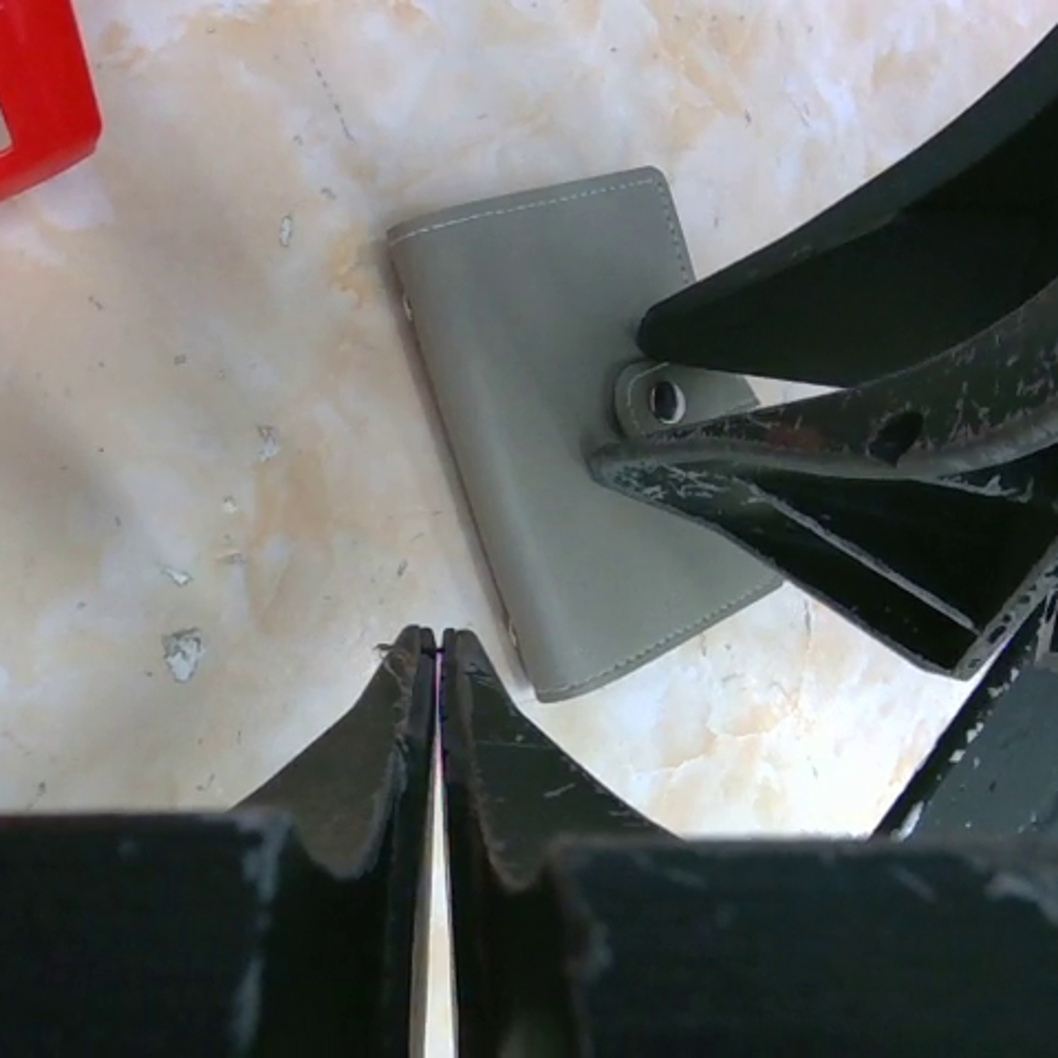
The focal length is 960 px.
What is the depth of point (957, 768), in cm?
28.9
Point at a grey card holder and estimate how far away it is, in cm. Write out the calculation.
Location: (534, 270)
Endpoints: (521, 194), (658, 653)
Size in pixels = √((658 - 521)² + (653 - 194)²) = 479 px
True size ≈ 10.7 cm
Distance from the camera = focal length × true size / size in pixels = 960 × 10.7 / 479 = 21.4 cm
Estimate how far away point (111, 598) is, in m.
0.170
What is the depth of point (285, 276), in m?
0.189
